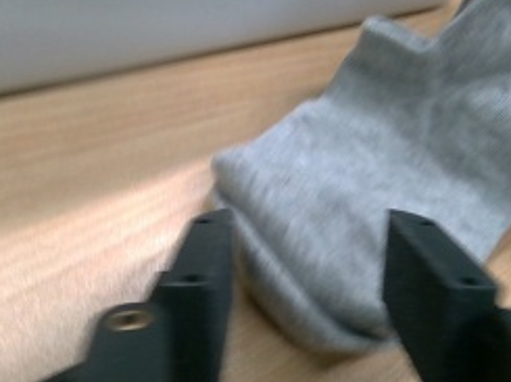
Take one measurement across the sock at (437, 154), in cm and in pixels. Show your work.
Actual size ≈ 7.9 cm
Edges: (349, 56), (505, 230)
Size in pixels = √((505 - 349)² + (230 - 56)²) = 234 px
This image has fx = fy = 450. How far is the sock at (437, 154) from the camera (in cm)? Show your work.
Distance = focal length · actual size / size in pixels = 450 · 7.9 / 234 = 15.2 cm
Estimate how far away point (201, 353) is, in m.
0.072
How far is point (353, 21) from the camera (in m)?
0.208
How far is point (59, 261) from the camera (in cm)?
11.0
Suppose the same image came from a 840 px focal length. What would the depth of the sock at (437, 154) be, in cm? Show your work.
Distance = focal length · actual size / size in pixels = 840 · 7.9 / 234 = 28.4 cm
